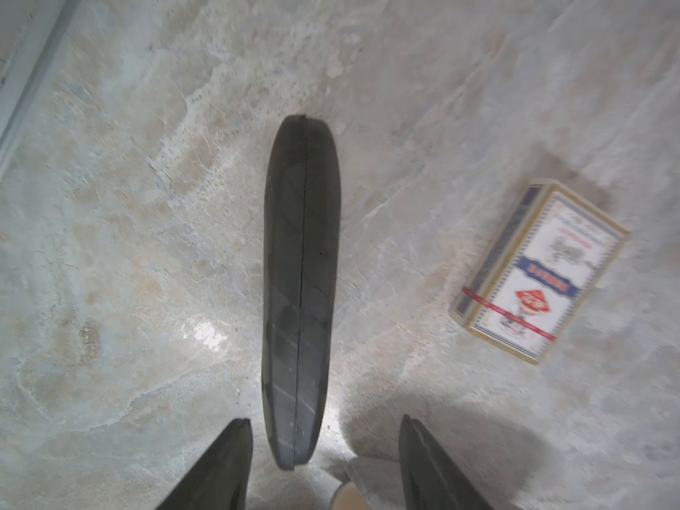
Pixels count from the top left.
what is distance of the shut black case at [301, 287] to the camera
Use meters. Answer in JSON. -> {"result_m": 0.129}
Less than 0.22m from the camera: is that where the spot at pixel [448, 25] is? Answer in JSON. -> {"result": true}
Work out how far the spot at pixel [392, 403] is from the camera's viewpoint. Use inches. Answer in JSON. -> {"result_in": 7.9}
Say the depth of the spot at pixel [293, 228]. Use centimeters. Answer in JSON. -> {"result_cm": 12.8}
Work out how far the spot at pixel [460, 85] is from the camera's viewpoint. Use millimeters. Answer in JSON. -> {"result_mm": 160}
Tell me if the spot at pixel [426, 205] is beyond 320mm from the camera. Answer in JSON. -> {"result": false}
